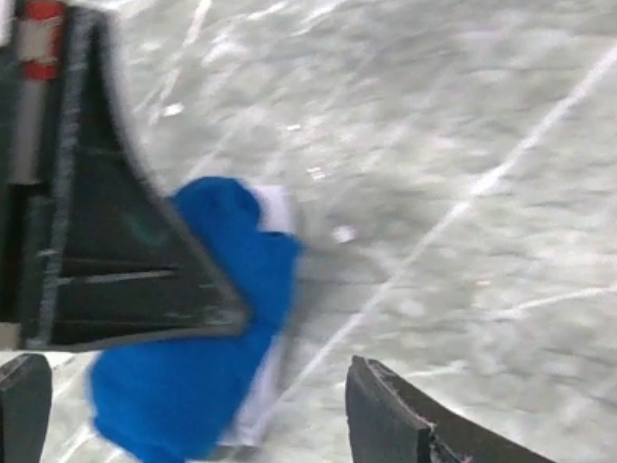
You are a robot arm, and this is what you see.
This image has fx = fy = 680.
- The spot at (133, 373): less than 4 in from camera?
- no
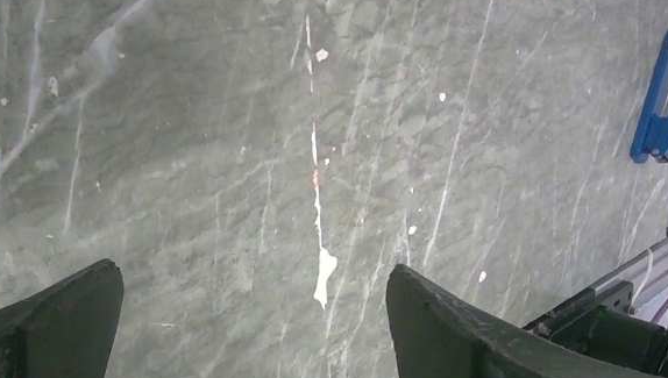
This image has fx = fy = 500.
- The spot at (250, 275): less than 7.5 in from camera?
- no
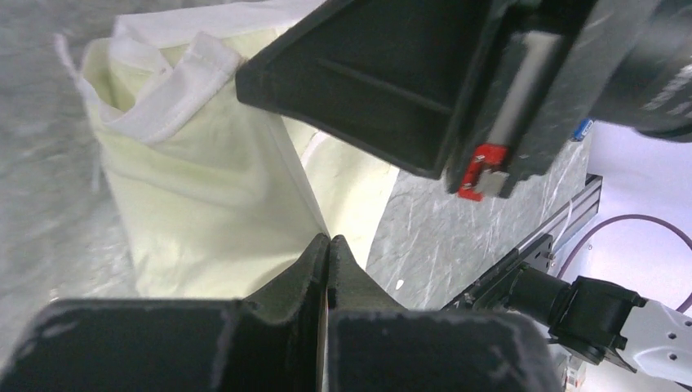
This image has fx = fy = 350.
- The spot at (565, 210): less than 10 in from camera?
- no
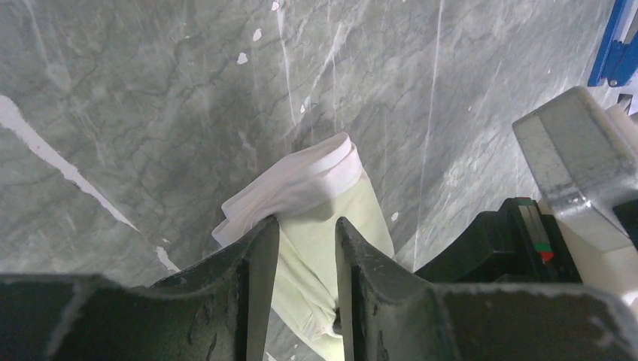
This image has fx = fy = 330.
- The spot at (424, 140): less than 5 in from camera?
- no
